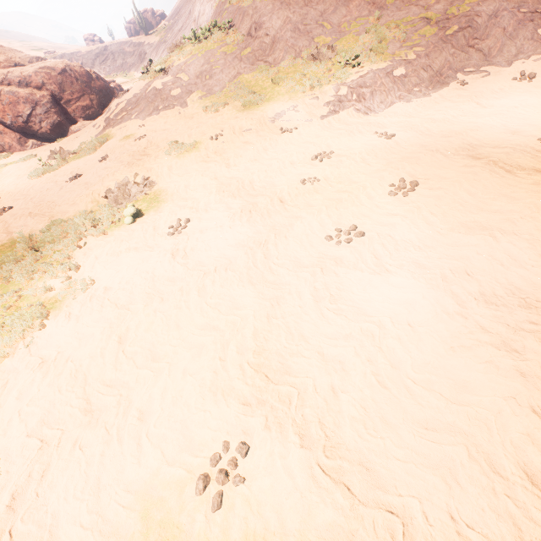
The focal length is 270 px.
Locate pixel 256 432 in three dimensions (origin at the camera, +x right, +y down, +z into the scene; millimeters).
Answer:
(-154, 1793, 2996)

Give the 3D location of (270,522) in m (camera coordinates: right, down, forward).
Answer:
(0.00, 2.28, 2.44)

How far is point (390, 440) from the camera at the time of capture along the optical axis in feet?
8.91

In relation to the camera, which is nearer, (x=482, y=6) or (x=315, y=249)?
(x=315, y=249)

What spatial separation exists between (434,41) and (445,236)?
10952 millimetres

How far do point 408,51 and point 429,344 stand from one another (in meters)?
12.5

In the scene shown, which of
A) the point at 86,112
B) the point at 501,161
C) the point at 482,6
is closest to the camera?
the point at 501,161

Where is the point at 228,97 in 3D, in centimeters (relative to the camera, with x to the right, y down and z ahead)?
(-175, -722, 1130)

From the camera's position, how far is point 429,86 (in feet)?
33.9

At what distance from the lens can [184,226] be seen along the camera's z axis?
6.36m

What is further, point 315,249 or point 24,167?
point 24,167

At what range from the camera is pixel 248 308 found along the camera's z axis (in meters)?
4.30

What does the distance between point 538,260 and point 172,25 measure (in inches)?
2133

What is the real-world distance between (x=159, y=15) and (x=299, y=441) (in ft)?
265

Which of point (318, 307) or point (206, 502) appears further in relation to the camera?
point (318, 307)

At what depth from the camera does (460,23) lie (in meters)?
10.8

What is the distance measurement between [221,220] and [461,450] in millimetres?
5624

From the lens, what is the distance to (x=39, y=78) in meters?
13.6

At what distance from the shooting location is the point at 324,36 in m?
11.9

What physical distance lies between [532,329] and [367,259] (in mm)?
2269

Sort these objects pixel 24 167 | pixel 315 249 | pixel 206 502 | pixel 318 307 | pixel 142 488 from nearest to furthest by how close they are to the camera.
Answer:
pixel 206 502 < pixel 142 488 < pixel 318 307 < pixel 315 249 < pixel 24 167

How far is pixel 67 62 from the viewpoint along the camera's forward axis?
14.6 metres

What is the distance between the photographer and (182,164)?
8.76 metres
